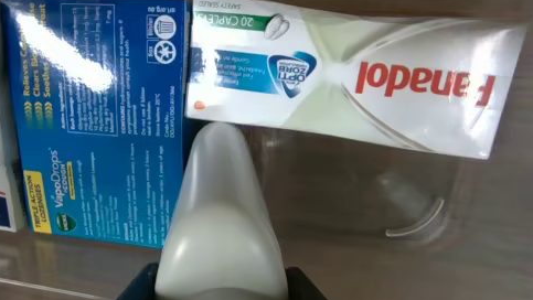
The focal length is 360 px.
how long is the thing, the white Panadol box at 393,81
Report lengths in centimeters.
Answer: Roughly 11.6 cm.
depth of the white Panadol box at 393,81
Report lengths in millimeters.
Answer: 129 mm, roughly.
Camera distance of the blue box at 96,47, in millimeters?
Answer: 144 mm.
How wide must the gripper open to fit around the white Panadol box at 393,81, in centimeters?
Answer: Something like 4.4 cm.
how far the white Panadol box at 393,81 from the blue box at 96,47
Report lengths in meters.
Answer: Roughly 0.115 m in a straight line.
